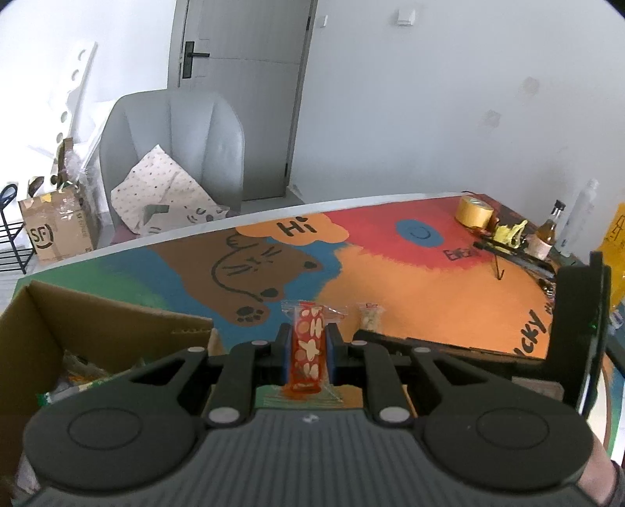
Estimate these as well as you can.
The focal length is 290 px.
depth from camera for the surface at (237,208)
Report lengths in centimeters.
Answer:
Approximately 95.3 cm.
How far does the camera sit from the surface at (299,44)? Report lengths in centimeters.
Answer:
I'd estimate 151.6 cm.
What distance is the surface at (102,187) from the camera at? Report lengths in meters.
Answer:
Close to 1.365 m.
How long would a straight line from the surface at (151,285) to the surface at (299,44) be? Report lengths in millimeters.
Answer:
I get 1893 mm.
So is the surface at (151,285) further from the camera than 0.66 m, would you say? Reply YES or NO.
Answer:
NO
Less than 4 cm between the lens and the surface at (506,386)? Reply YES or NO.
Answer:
NO
